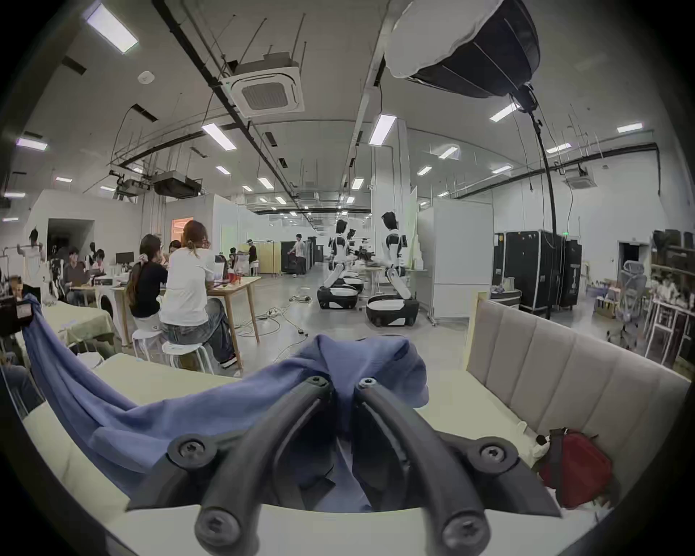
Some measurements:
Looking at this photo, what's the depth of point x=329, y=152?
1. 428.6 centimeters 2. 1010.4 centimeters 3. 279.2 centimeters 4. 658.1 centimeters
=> 4
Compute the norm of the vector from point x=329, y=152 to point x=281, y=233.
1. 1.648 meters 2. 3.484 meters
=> 2
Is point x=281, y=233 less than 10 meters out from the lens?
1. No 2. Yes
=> 2
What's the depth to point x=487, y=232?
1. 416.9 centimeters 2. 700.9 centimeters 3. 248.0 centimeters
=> 3
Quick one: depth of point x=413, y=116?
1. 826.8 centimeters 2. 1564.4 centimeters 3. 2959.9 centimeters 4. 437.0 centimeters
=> 4
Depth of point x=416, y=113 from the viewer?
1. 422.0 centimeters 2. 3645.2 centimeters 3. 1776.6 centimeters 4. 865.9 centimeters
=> 1
